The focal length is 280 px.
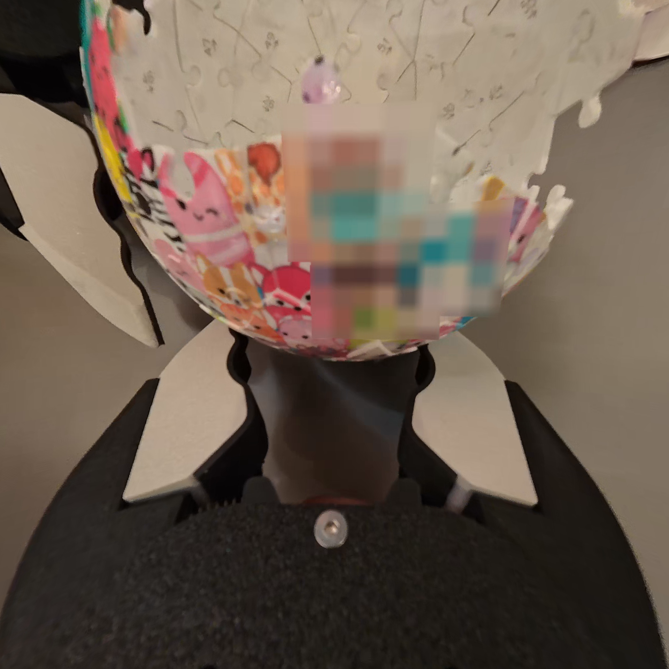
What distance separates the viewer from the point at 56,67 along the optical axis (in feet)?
0.32

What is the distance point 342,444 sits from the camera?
0.455 feet

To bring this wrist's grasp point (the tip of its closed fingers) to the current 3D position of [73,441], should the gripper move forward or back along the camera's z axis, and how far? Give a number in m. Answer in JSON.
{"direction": "forward", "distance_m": 0.027}

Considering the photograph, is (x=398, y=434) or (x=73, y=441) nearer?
(x=398, y=434)

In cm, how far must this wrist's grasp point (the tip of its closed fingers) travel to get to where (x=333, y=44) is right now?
9.8

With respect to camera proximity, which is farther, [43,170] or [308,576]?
[43,170]

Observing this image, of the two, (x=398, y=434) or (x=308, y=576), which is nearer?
(x=308, y=576)

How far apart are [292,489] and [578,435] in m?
0.13

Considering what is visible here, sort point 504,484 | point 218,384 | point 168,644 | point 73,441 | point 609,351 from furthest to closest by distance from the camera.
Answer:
1. point 73,441
2. point 609,351
3. point 218,384
4. point 504,484
5. point 168,644

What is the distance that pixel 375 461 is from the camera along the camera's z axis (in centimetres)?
13.4

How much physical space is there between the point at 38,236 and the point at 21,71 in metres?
0.06

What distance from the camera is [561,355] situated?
0.422 ft

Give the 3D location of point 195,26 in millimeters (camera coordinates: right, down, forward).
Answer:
(-36, -81, 74)

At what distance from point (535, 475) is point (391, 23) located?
0.440ft

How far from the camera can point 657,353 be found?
0.12 m

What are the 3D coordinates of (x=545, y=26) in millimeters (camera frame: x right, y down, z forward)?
(56, -82, 75)

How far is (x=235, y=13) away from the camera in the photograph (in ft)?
0.26

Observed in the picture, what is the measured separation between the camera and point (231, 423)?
7.2cm

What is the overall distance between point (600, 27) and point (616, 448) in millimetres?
141

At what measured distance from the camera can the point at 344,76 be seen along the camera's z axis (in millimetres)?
96

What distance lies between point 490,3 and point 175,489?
148mm

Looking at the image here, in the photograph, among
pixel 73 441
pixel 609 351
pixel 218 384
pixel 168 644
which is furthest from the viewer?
pixel 73 441

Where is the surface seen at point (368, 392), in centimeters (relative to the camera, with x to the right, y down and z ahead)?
(1.7, 2.9, 14.2)

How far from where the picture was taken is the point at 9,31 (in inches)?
3.47

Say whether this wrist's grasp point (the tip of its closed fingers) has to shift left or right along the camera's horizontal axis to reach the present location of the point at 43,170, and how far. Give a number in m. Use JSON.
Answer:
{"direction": "left", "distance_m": 0.097}

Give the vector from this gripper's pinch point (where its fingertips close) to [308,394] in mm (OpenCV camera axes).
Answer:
(-13, 42, 5)

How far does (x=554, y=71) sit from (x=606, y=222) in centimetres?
9.6
